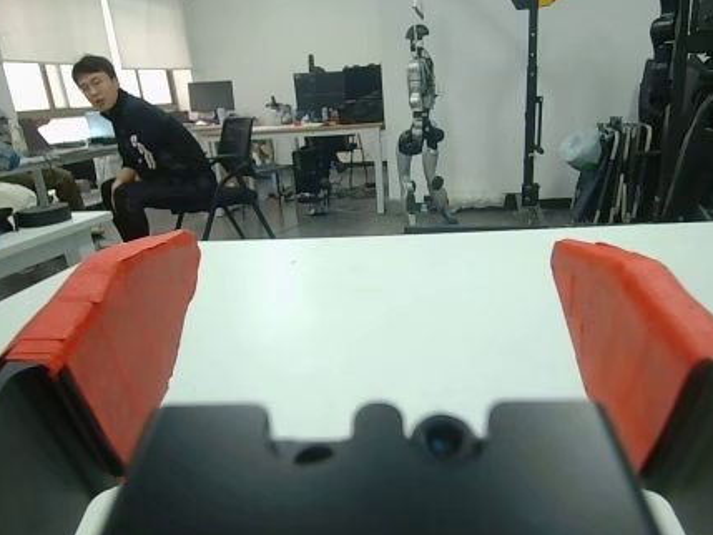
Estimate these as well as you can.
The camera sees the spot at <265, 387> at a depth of 0.3 m.
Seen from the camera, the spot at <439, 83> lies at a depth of 3.2 m.
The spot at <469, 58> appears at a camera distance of 3.1 m.
